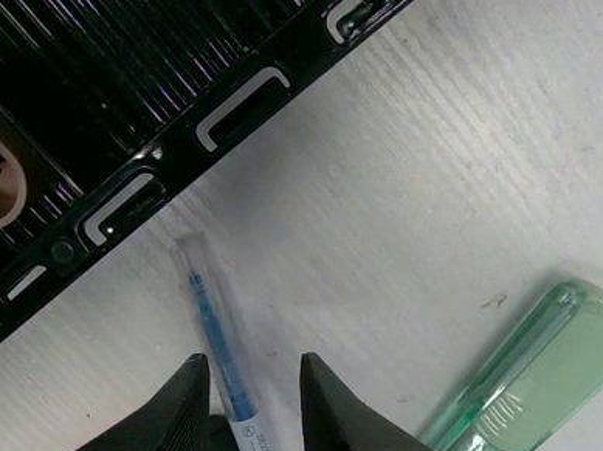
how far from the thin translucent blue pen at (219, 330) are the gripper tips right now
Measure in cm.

2.1 cm

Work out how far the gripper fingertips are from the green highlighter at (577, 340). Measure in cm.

8.2 cm

